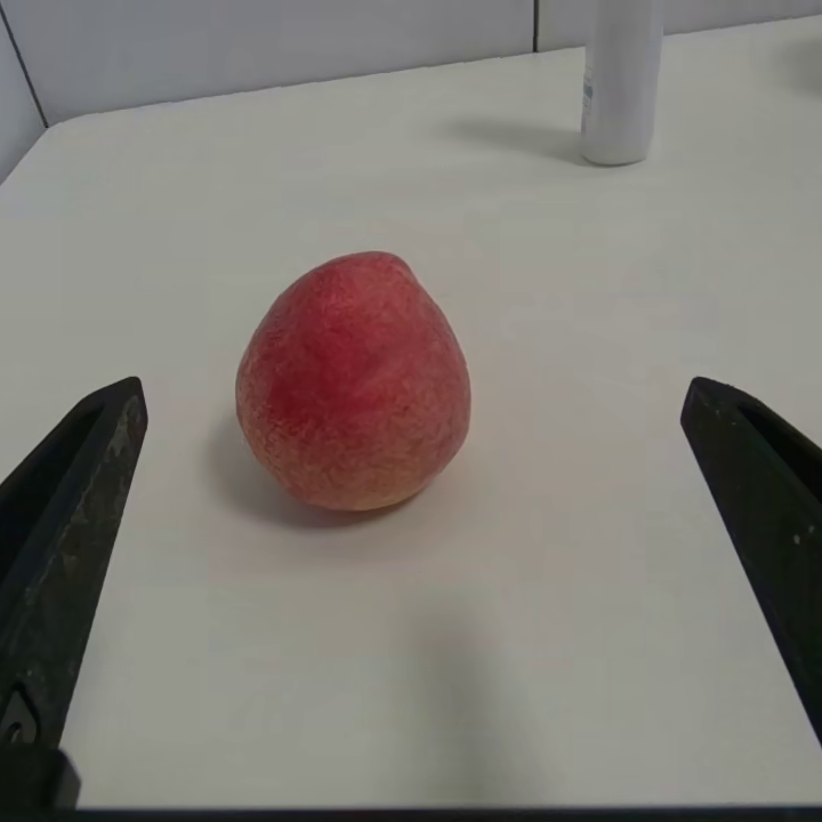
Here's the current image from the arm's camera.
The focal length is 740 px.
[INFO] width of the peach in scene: 3 inches.
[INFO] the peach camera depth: 8 inches.
